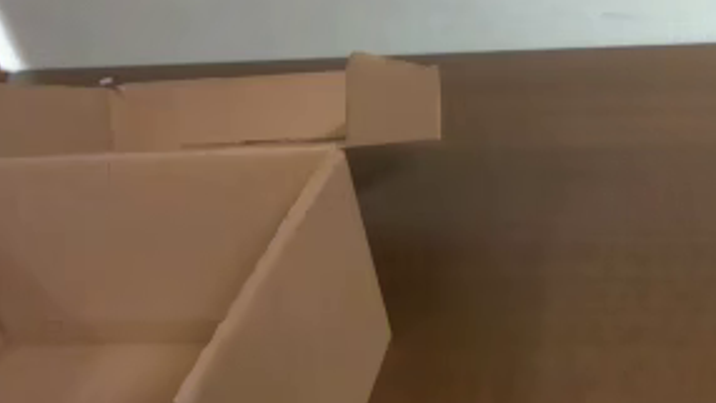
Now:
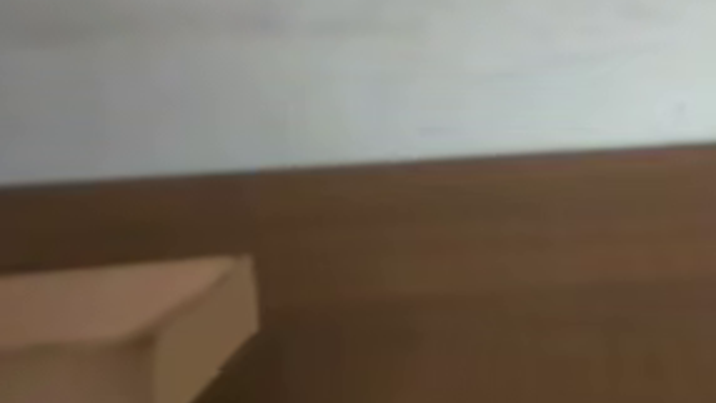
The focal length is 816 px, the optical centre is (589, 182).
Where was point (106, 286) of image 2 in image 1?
[307, 88]
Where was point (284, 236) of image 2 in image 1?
[469, 99]
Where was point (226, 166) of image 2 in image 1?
[419, 51]
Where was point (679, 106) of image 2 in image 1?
out of view
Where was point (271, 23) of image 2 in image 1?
out of view
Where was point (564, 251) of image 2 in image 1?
out of view
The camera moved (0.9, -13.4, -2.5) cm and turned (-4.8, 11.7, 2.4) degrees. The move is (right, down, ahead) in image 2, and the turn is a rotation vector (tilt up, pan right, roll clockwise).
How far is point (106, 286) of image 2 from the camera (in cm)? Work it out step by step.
In image 1: (307, 88)
Lens distortion: small
Corrected for the turn = (307, 88) rotated by (4.8, -11.7, -2.4) degrees = (92, 22)
Disparity in y = 22 − 286 = -264 px
Pixels from centre = 22 − 182 = -160 px
Depth = (focal length × move down − pixels from centre × move ahead) / disparity = (816 × (-13.4) − (-160) × (-2.5)) / (-264) = (-10934.4 − 400) / (-264) = -11334.4 / (-264) = 42.9 cm
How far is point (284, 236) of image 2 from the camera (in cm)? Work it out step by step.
In image 1: (469, 99)
Lens distortion: small
Corrected for the turn = (469, 99) rotated by (4.8, -11.7, -2.4) degrees = (283, 32)
Disparity in y = 32 − 236 = -204 px
Pixels from centre = 32 − 182 = -150 px
Depth = (focal length × move down − pixels from centre × move ahead) / disparity = (816 × (-13.4) − (-150) × (-2.5)) / (-204) = (-10934.4 − 375) / (-204) = -11309.4 / (-204) = 55.4 cm
